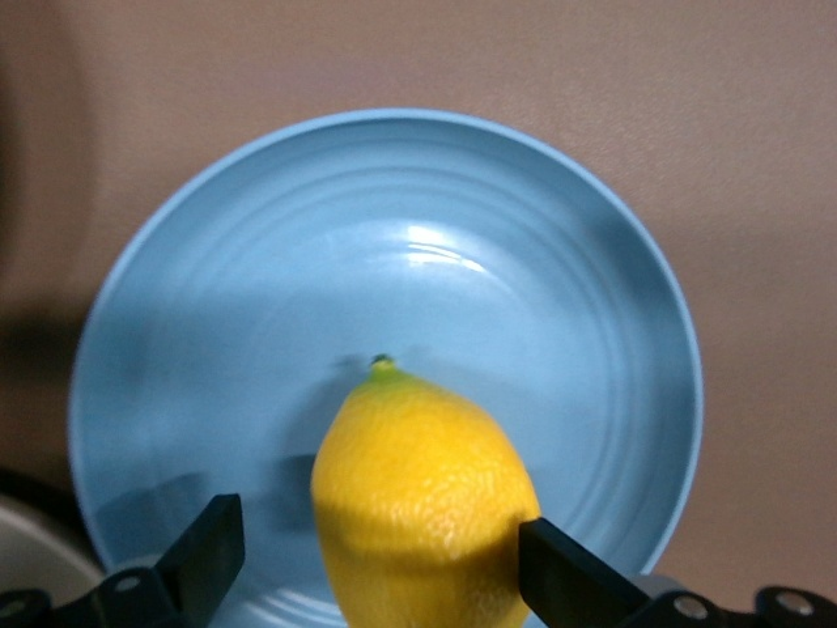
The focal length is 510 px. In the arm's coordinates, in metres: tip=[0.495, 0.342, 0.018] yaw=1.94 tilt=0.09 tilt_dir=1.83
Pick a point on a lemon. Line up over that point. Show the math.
Lemon: at (427, 504)
Where the gripper would land: (388, 500)
Offset right in the image ≈ 0.009 m
Offset up in the image ≈ 0.017 m
Image right, in the arm's axes = (cos(yaw), sin(yaw)) = (cos(1.94), sin(1.94)) = (-0.361, 0.933)
Image up, in the arm's axes = (-sin(yaw), cos(yaw)) = (-0.933, -0.361)
Move = offset right · image right + offset up · image up = 0.009 · (-0.361, 0.933) + 0.017 · (-0.933, -0.361) = (-0.019, 0.002) m
Target = tip + move = (0.495, 0.342) + (-0.019, 0.002) = (0.476, 0.344) m
Distance to move = √((-0.019)² + 0.002²) = 0.019 m
Lined up before the move (within 0.02 m)? 0.019 < 0.02, so yes
